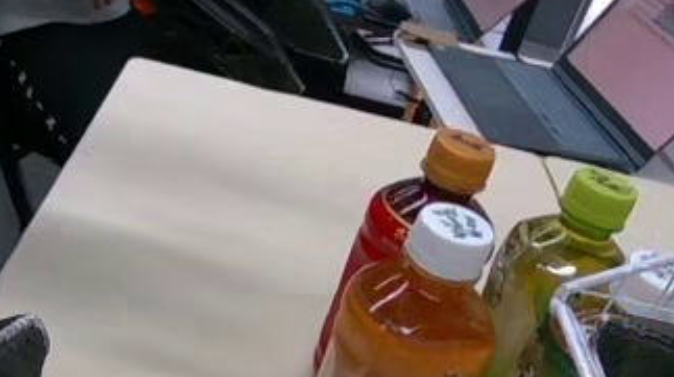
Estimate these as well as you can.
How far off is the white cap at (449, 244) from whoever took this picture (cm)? The depth is 28.8 centimeters.
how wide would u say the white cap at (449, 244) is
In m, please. That'd be about 0.028 meters.
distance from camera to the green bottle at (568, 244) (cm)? Estimated at 35.5 centimeters.
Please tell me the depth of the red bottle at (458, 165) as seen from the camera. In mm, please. 337 millimeters or so.
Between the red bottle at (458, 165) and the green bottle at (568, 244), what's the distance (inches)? Around 2.5 inches, point to point.
